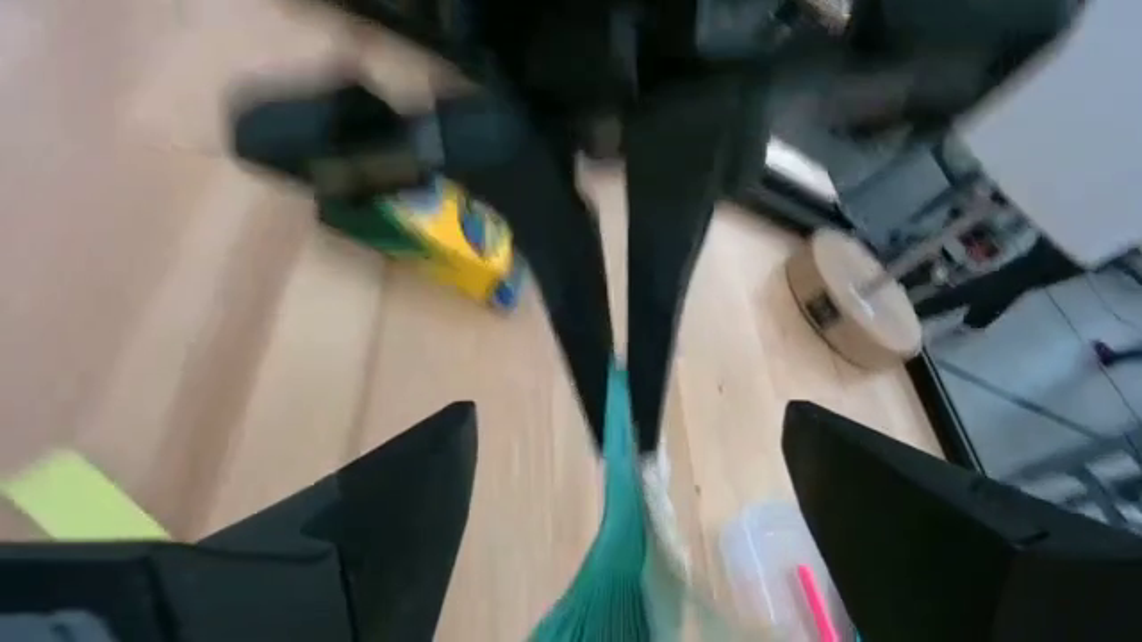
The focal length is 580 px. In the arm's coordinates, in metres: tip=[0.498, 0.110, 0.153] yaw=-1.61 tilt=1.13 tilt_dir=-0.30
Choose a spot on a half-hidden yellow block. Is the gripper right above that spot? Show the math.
Half-hidden yellow block: pixel (61, 489)
Where the gripper would land: (398, 613)
Offset right in the picture ≈ -0.116 m
Offset up in the picture ≈ 0.020 m
Picture right, in the arm's axes = (cos(yaw), sin(yaw)) = (cos(-1.61), sin(-1.61)) = (-0.039, -0.999)
Picture up, in the arm's axes = (-sin(yaw), cos(yaw)) = (0.999, -0.039)
Move = offset right × picture right + offset up × picture up = -0.116 × (-0.039, -0.999) + 0.020 × (0.999, -0.039) = (0.025, 0.115) m
Target = tip + move = (0.498, 0.110) + (0.025, 0.115) = (0.523, 0.225) m
Distance to move = √(0.025² + 0.115²) = 0.118 m
Lined up (within 0.02 m)? 0.118 ≥ 0.02, so no
